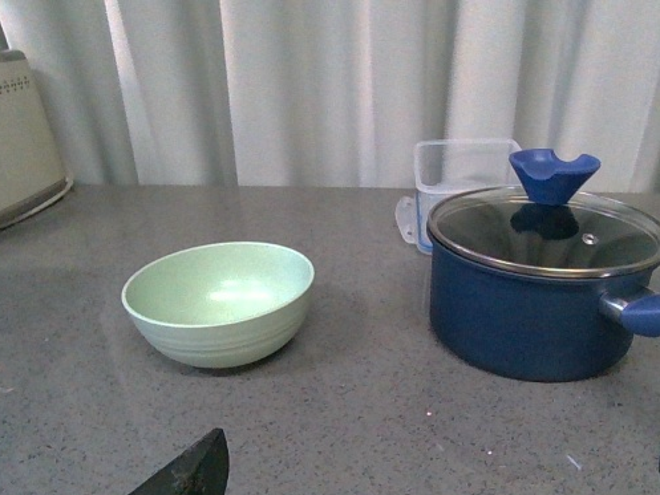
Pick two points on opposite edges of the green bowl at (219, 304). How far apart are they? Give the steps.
Physical size ≈ 12.1 cm
Opposite edges: (124, 304), (308, 304)
Size in the image = 308 - 124 = 184 px
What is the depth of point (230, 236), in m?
0.602
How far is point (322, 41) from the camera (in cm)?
68.9
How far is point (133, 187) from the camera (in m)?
0.764
